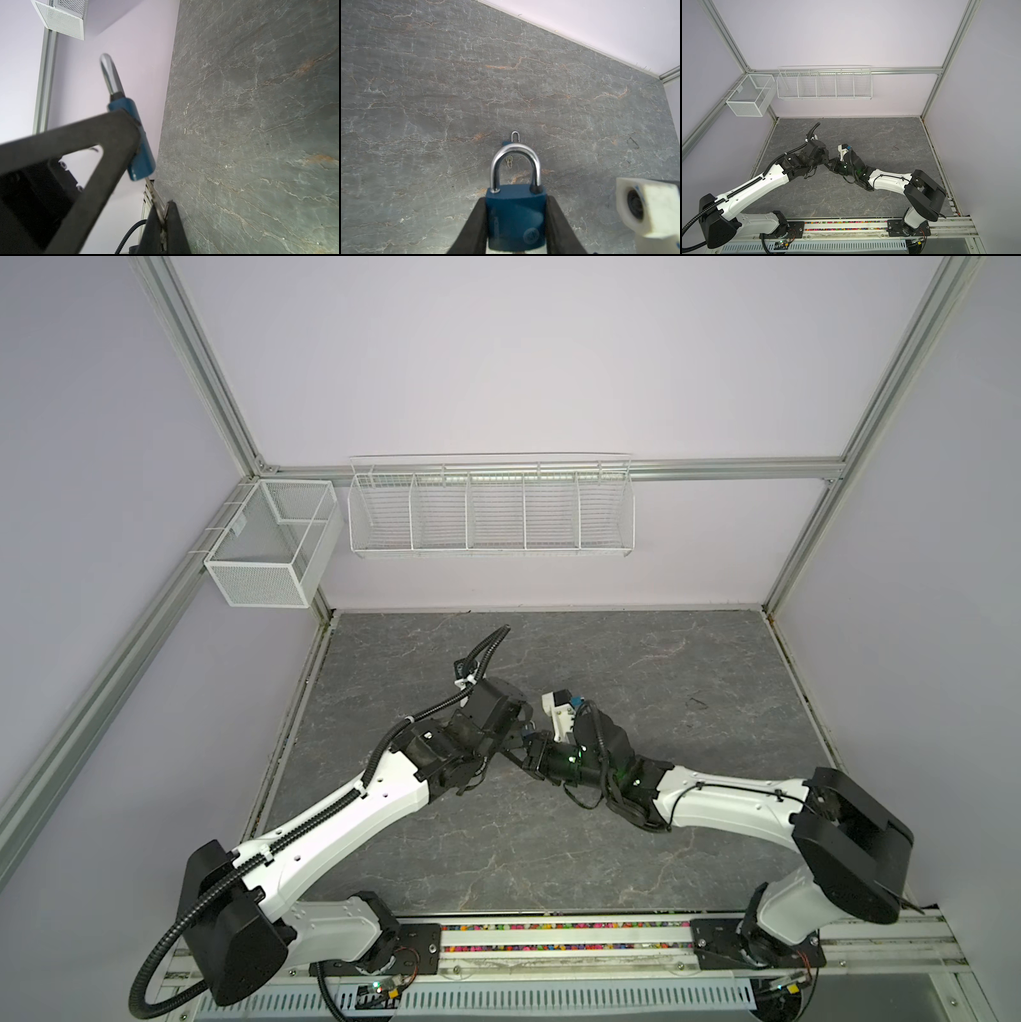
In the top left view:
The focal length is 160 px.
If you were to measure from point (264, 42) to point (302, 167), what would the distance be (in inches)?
6.81

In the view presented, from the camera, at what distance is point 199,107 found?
377 mm

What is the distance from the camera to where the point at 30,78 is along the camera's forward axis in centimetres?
44.1

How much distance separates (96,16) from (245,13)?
46.1 centimetres

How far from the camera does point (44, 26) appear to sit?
0.440m

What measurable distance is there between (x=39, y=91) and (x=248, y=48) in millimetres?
547

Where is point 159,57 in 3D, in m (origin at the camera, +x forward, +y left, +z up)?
(0.595, 0.039, 0.253)

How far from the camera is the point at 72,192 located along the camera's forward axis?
10.2 centimetres

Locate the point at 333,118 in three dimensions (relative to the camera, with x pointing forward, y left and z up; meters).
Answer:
(0.165, -0.166, 0.009)

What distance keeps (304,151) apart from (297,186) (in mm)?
38

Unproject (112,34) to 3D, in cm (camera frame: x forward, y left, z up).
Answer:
(52.2, 19.7, 30.0)

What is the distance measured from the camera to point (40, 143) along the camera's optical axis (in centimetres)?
5.5

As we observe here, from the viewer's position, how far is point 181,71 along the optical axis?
0.477m

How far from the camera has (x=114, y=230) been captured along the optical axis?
2.065 ft

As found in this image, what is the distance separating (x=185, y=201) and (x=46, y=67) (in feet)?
1.751

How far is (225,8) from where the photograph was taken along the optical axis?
327 millimetres

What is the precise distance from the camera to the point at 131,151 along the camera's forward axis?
63 mm

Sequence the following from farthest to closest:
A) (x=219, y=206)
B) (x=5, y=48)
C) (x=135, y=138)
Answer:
(x=5, y=48)
(x=219, y=206)
(x=135, y=138)

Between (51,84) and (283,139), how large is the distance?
0.588 meters

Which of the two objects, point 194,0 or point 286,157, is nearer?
point 286,157

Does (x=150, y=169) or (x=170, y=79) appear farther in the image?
(x=170, y=79)

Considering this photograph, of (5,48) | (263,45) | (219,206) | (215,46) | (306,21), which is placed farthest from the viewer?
(5,48)

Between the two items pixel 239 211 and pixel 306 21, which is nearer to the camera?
pixel 306 21
